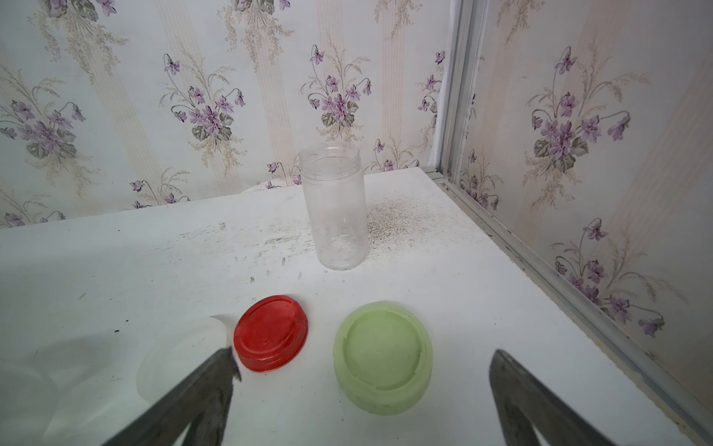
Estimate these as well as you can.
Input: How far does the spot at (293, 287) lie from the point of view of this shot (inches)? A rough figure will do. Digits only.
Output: 11
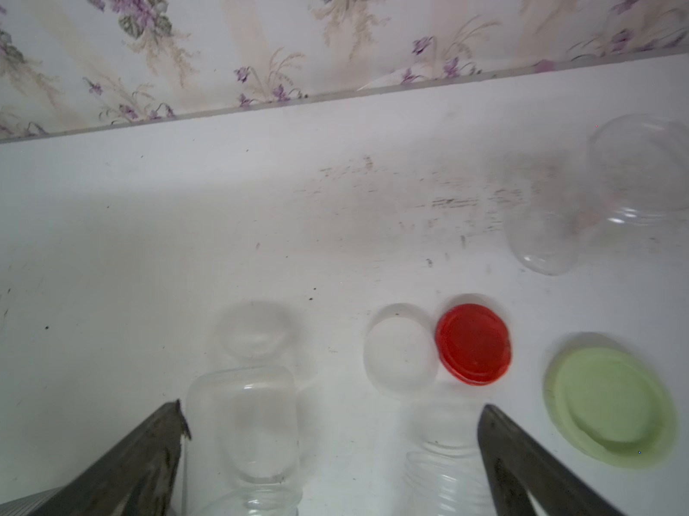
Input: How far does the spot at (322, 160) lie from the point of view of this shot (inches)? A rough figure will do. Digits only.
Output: 14
